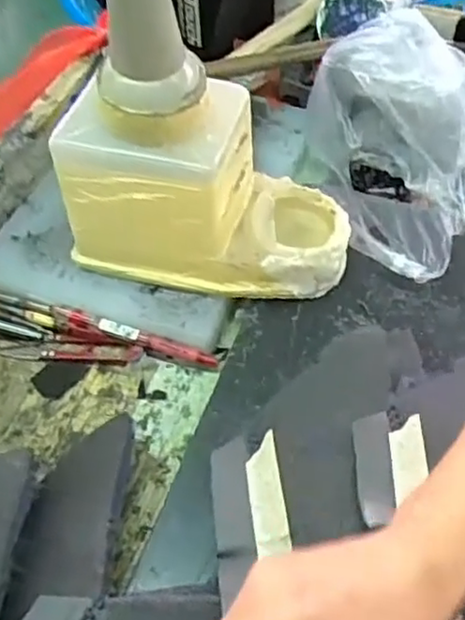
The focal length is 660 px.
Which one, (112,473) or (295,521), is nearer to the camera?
(295,521)

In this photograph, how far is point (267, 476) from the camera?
0.40 metres

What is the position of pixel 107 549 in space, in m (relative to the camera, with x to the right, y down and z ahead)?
(-0.071, 0.137, 0.388)

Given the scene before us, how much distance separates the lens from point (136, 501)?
457mm

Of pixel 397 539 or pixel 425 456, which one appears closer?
pixel 397 539

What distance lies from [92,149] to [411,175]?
0.29 metres

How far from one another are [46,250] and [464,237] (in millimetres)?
349

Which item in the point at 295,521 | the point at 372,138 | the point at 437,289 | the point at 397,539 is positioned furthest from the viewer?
the point at 372,138

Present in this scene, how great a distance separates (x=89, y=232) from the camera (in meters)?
0.51

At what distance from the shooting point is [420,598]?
243 millimetres

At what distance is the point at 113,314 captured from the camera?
52.9cm

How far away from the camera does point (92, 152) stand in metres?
0.46

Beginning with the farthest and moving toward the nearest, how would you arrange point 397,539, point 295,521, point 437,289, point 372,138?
point 372,138, point 437,289, point 295,521, point 397,539

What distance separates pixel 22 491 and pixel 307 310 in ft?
0.78

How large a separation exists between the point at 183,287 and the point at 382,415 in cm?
20.0

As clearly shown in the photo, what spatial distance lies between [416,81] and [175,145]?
0.21m

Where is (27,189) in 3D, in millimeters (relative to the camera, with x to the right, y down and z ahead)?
(-179, -105, 607)

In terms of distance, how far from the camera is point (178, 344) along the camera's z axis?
0.52m

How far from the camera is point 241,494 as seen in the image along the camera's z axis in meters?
0.40

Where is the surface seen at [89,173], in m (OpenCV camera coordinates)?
(-0.097, -0.093, 0.469)

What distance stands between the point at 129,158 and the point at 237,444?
0.658 feet

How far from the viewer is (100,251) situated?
1.722 ft

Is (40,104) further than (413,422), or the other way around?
(40,104)
